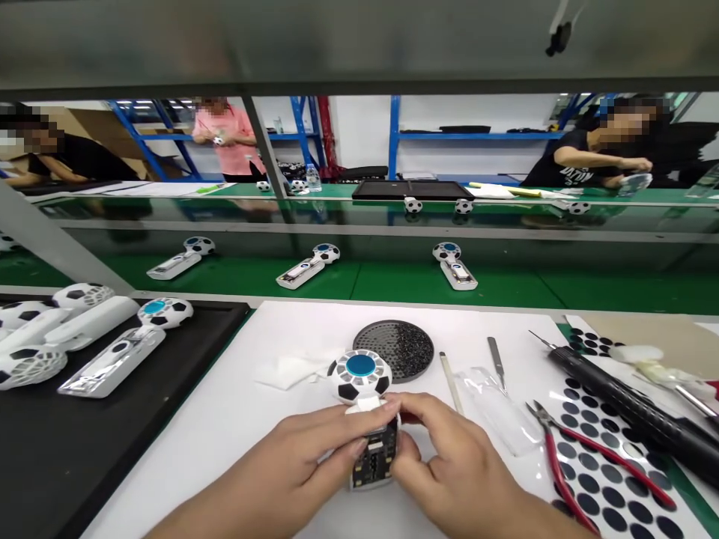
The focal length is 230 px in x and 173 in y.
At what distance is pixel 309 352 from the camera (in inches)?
13.90

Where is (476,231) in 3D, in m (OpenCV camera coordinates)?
(0.375, -0.161, 0.719)

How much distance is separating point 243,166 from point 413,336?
225.8 centimetres

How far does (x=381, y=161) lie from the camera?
2688 millimetres

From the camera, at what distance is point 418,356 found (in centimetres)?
31.9

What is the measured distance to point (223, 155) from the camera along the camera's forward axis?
1.830 m

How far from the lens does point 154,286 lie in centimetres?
56.0

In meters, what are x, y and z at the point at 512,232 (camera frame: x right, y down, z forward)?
(0.474, -0.149, 0.688)

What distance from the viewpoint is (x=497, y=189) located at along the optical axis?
1.046 meters

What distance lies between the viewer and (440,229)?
0.712 m

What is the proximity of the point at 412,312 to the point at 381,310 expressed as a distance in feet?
0.175

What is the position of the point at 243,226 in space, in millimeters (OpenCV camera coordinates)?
(-431, -214, 917)

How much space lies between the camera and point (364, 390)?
20.8 cm

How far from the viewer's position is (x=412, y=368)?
0.306 m
